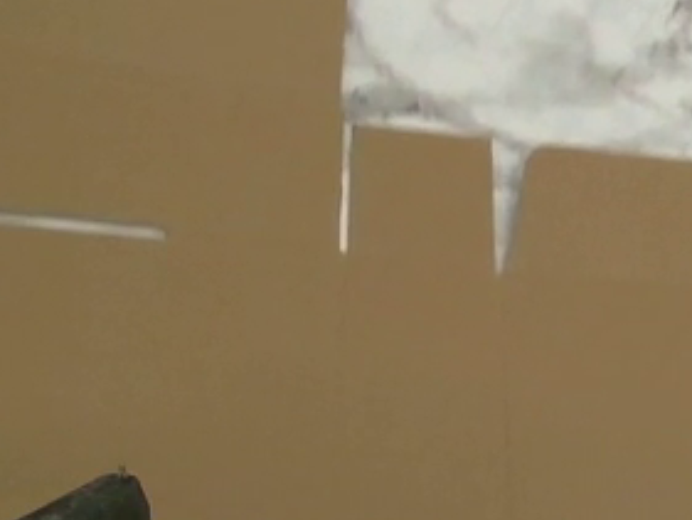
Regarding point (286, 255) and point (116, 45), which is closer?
point (286, 255)

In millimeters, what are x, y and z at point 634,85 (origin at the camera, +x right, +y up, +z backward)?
(125, 76, -456)

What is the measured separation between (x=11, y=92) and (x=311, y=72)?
0.357ft

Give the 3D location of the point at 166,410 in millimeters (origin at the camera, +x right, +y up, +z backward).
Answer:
(-57, -49, -355)

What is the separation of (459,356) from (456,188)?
0.236 ft

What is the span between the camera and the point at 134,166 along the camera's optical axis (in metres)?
0.402

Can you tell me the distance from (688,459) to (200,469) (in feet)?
0.557

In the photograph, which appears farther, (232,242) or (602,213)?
(602,213)

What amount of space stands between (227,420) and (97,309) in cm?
5.8

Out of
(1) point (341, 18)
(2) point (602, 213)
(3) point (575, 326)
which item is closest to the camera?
(3) point (575, 326)

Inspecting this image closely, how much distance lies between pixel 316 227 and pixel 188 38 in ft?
0.312

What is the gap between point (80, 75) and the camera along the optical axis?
1.373ft

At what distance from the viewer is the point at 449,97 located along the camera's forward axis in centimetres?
43.9

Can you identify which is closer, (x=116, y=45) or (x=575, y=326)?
(x=575, y=326)

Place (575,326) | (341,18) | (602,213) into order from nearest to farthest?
(575,326) < (602,213) < (341,18)

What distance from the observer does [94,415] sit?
35.2cm

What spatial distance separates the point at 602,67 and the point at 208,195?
180 mm

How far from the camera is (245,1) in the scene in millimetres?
447

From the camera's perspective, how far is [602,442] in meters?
0.367

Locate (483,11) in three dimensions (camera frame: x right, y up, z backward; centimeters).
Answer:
(6.1, 10.6, -46.6)

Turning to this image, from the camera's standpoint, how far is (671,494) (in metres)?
0.360

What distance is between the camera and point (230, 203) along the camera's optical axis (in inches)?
15.69

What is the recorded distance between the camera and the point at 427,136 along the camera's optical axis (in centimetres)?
42.7
